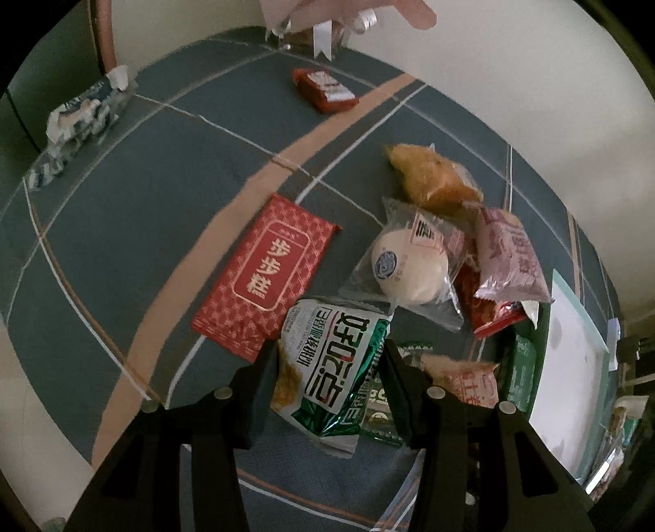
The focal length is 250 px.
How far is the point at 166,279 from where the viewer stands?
152 mm

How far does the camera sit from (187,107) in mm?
210

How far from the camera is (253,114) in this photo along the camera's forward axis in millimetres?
218

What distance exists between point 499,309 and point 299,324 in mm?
156

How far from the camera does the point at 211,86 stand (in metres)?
0.229

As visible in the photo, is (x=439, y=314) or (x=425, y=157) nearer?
(x=439, y=314)

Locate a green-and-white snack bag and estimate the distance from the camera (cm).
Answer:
[332,364], 9.9 cm

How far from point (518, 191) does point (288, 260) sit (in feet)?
1.170

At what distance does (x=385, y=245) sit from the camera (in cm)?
15.4

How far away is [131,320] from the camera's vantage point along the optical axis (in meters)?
0.137

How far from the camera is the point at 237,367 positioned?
0.144 m

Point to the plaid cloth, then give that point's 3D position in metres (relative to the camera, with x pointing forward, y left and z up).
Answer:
[164, 184], at (0.174, 0.139, 0.081)

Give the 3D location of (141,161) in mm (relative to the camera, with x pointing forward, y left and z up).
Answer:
(177, 179, 114)

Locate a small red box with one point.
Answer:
(326, 90)

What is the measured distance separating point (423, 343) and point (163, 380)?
18.4 centimetres

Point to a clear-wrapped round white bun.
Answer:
(405, 270)

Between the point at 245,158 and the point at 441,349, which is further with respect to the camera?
the point at 245,158

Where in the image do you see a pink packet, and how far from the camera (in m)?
(512,262), 0.129 m

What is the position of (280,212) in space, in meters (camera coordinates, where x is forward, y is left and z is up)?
(0.175, 0.033, 0.048)

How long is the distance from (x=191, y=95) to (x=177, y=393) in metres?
0.324

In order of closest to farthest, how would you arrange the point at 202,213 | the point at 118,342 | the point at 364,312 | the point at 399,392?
the point at 399,392
the point at 364,312
the point at 118,342
the point at 202,213

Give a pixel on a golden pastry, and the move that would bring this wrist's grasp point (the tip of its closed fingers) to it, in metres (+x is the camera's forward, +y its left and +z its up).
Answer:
(434, 176), offset (0.035, -0.082, 0.112)

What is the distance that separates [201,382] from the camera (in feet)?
0.446
